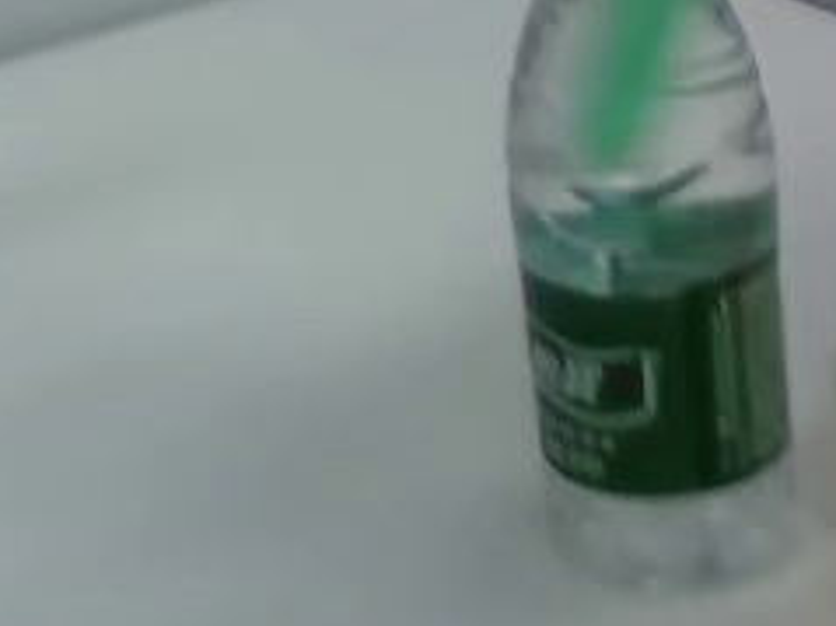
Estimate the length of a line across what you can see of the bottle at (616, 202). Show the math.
True size ≈ 5.6 cm
Endpoints: (516, 213), (773, 187)
Size in the image = √((773 - 516)² + (213 - 187)²) = 258 px
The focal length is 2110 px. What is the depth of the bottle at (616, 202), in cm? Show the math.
Depth = focal length × true size / size in the image = 2110 × 5.6 / 258 = 45.8 cm
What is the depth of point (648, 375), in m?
0.474
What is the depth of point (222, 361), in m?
0.644
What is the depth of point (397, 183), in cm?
74.5
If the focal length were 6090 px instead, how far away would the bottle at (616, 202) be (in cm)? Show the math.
Depth = focal length × true size / size in the image = 6090 × 5.6 / 258 = 132.2 cm
